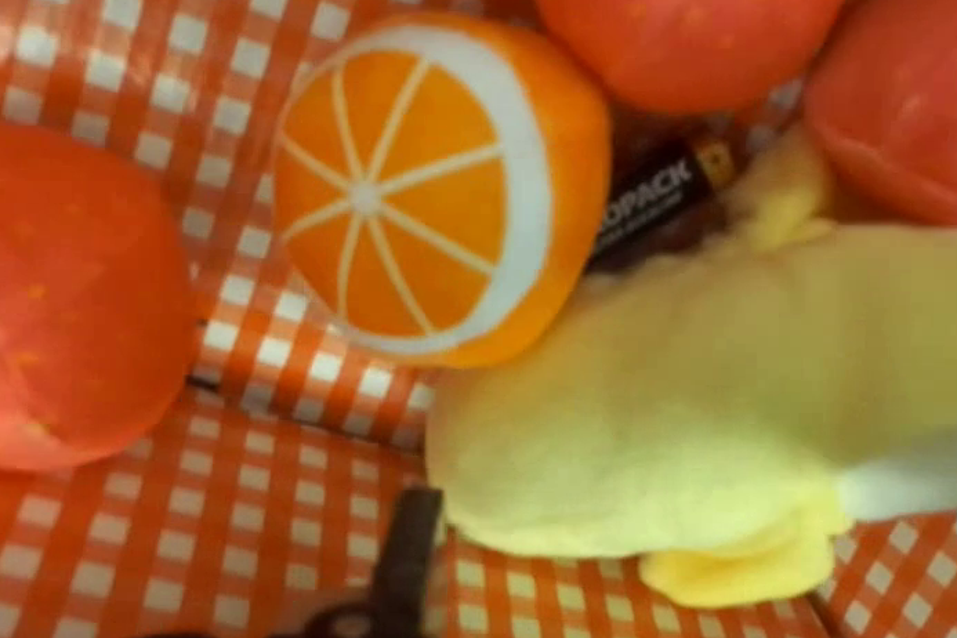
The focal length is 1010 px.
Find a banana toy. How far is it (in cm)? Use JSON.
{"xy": [653, 403], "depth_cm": 16.2}
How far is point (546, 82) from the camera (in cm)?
14.9
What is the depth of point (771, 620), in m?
0.22
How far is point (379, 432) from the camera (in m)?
0.22
